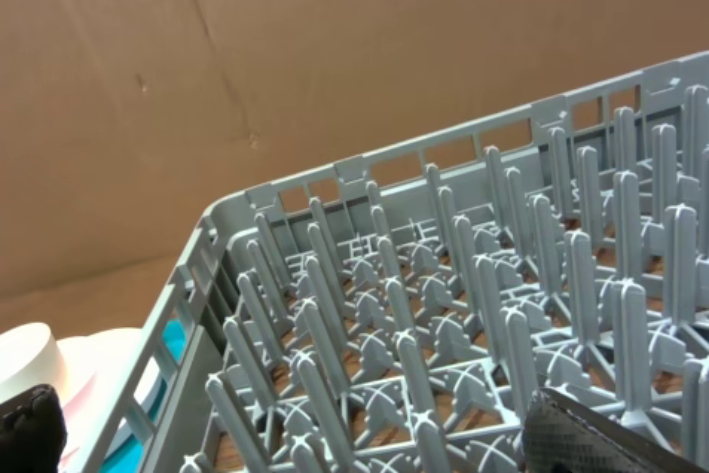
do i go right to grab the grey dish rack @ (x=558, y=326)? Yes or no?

yes

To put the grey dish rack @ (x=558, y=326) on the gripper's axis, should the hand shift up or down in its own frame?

down

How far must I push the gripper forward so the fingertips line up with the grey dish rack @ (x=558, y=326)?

20.4 centimeters

